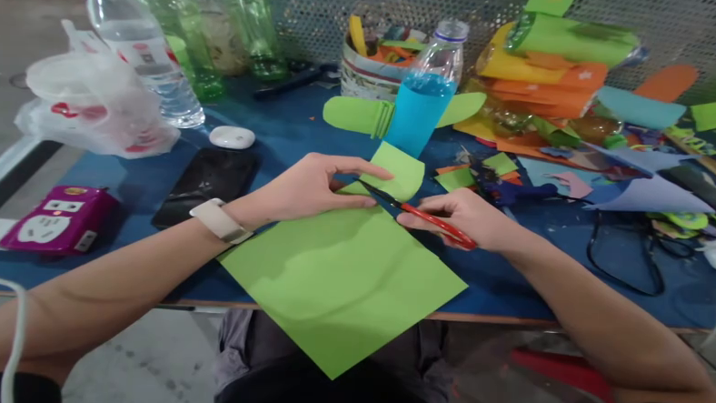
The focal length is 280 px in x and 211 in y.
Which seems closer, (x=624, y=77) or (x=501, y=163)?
(x=501, y=163)

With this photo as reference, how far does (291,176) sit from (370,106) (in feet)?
0.553

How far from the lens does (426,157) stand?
47.2cm

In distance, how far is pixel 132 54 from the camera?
0.323 metres

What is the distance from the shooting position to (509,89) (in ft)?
1.662

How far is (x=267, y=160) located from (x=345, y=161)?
0.177 metres

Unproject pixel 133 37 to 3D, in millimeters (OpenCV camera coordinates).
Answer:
(-261, -252, 344)

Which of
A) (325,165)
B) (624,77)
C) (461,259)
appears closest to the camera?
(325,165)

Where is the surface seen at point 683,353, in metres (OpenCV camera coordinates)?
(0.310, 0.191, 0.257)

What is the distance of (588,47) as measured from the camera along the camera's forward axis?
431mm

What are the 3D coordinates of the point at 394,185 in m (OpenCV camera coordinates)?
(0.042, -0.023, 0.321)

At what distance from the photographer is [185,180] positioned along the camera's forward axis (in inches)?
18.96

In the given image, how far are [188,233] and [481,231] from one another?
0.279 metres

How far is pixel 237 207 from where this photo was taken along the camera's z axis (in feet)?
0.898

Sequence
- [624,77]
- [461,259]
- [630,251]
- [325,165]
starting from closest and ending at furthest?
[325,165]
[461,259]
[630,251]
[624,77]

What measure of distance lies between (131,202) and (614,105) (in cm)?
80.0

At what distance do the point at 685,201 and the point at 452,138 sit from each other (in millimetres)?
356

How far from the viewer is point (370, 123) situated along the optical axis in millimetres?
392

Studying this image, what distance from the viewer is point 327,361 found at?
28.4 centimetres

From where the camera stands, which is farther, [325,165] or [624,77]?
[624,77]

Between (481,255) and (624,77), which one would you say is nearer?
(481,255)

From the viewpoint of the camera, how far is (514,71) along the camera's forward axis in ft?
1.630

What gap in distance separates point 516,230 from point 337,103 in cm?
28.6
